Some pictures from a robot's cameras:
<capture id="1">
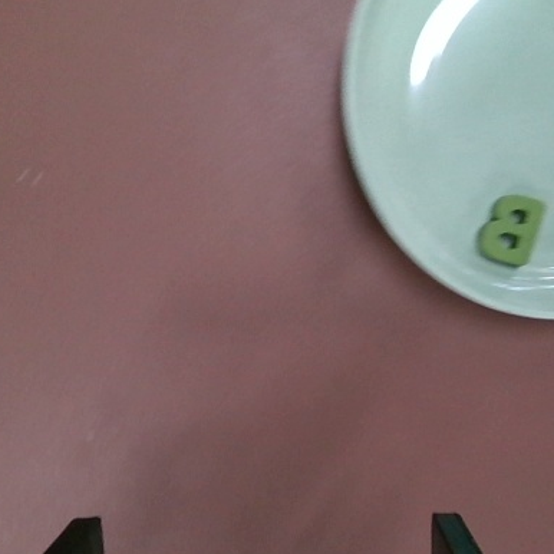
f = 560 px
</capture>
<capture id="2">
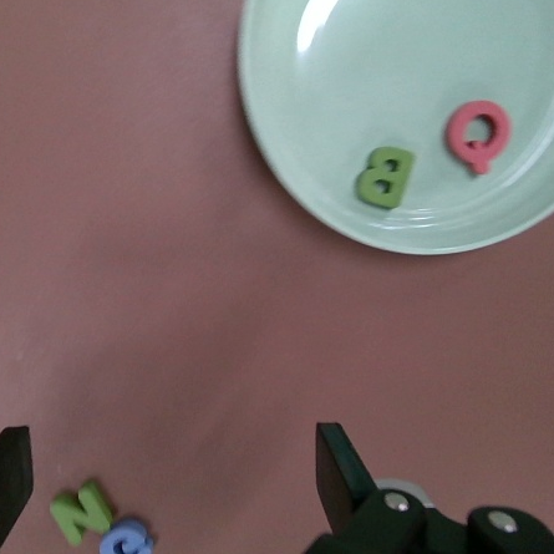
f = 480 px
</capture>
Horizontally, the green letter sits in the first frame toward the right.
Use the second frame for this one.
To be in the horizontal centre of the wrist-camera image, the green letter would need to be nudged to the left.
